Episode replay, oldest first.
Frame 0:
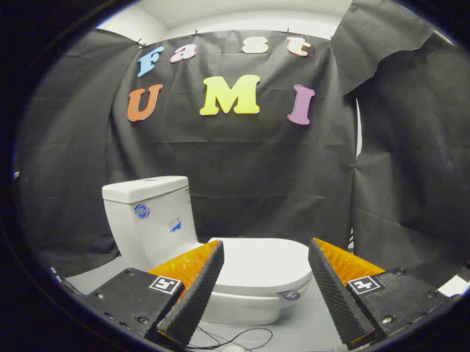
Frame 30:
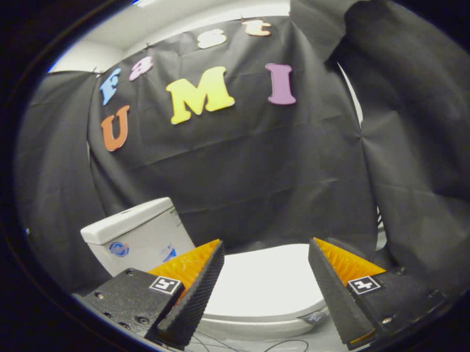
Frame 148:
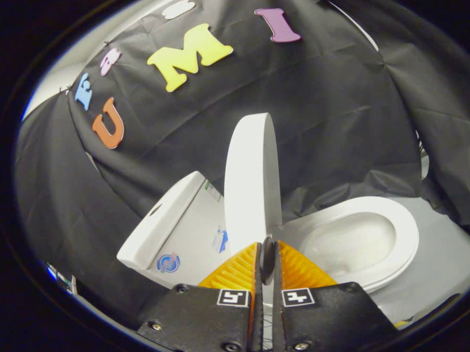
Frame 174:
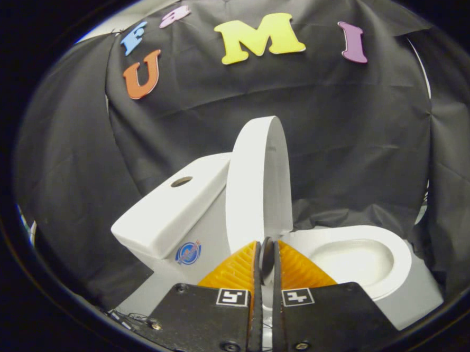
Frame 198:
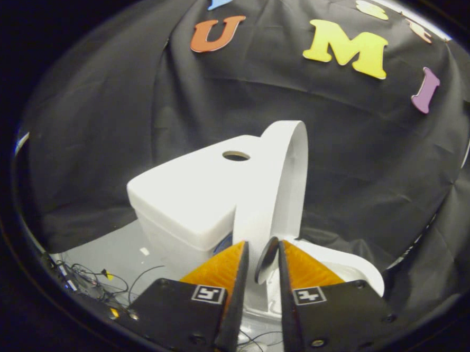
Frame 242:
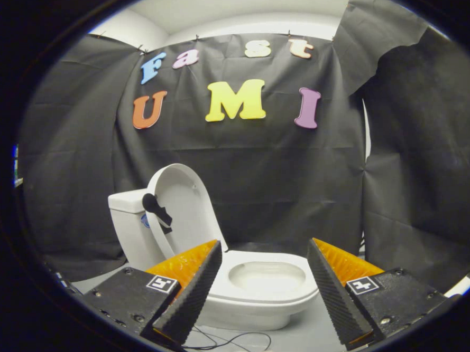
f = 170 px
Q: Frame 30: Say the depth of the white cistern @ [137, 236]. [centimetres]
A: The photo places the white cistern @ [137, 236] at a depth of 37.4cm.
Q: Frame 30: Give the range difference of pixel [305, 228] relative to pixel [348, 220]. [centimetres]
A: The front-to-back separation from pixel [348, 220] back to pixel [305, 228] is 14.1cm.
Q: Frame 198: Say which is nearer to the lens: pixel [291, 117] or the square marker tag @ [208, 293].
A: Comparing pixel [291, 117] with the square marker tag @ [208, 293], the nearer to the camera is the square marker tag @ [208, 293].
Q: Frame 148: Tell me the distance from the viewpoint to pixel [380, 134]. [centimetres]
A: The distance between the lens and pixel [380, 134] is 65.2cm.
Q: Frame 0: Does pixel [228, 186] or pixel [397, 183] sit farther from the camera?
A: Comparing pixel [397, 183] and pixel [228, 186], the more distant object is pixel [228, 186].
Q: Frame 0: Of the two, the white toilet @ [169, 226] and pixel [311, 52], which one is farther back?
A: When the white toilet @ [169, 226] and pixel [311, 52] are compared by camera distance, the farther is pixel [311, 52].
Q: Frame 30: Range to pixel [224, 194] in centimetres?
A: From the lens, pixel [224, 194] is about 105.2cm away.
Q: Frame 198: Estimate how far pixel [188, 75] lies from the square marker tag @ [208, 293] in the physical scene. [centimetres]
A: From the square marker tag @ [208, 293] to pixel [188, 75] it is 123.3cm.
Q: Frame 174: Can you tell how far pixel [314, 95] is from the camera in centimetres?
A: The depth at pixel [314, 95] is 68.3cm.
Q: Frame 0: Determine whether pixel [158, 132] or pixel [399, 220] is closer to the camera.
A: For pixel [158, 132] versus pixel [399, 220], closer to the camera is pixel [399, 220].
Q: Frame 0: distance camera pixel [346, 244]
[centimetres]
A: The depth of pixel [346, 244] is 90.4cm.
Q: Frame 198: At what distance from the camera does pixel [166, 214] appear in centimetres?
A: The camera sees pixel [166, 214] at a depth of 14.1cm.
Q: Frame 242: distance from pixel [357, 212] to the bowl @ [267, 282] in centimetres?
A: A string stretched from pixel [357, 212] to the bowl @ [267, 282] would measure 79.4cm.
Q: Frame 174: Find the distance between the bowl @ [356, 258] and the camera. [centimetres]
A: The depth of the bowl @ [356, 258] is 34.8cm.
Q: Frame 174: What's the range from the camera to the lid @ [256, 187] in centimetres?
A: The lid @ [256, 187] sits 15.3cm from the camera.
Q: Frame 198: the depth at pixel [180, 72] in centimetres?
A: The range from the camera to pixel [180, 72] is 91.7cm.
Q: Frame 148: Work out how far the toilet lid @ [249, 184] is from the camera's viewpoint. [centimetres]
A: From the lens, the toilet lid @ [249, 184] is about 15.6cm away.
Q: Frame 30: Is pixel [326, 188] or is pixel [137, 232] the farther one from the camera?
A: In terms of distance to the camera, between pixel [326, 188] and pixel [137, 232] the larger belongs to pixel [326, 188].
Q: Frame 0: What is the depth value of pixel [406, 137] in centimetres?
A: The camera sees pixel [406, 137] at a depth of 44.6cm.
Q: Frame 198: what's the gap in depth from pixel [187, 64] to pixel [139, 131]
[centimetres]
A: Behind pixel [187, 64], at a greater camera distance, sits pixel [139, 131], by 20.3cm.
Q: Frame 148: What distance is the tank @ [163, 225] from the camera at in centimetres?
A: The tank @ [163, 225] is at a depth of 30.7cm.
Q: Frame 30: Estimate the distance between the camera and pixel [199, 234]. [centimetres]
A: Pixel [199, 234] is at a depth of 113.6cm.
